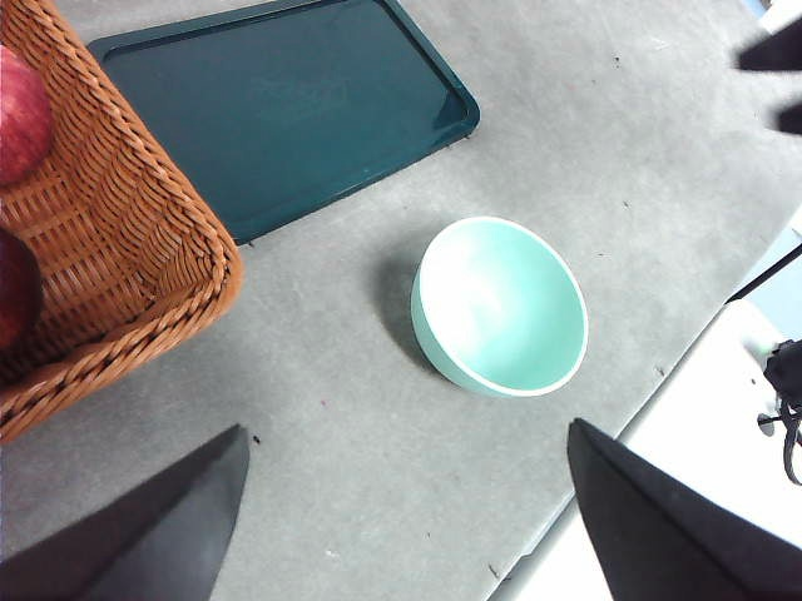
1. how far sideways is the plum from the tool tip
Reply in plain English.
17.0cm left, roughly.
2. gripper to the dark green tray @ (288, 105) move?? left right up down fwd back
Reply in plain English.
Move 8.9cm left, 5.9cm up and 32.8cm forward.
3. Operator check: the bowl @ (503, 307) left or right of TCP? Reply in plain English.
Should be right.
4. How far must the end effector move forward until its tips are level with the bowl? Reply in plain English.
That'd be 28.9cm.
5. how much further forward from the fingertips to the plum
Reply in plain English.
12.5cm ahead.
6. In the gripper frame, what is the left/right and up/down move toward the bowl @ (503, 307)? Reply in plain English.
It's 6.8cm right and 8.1cm down.
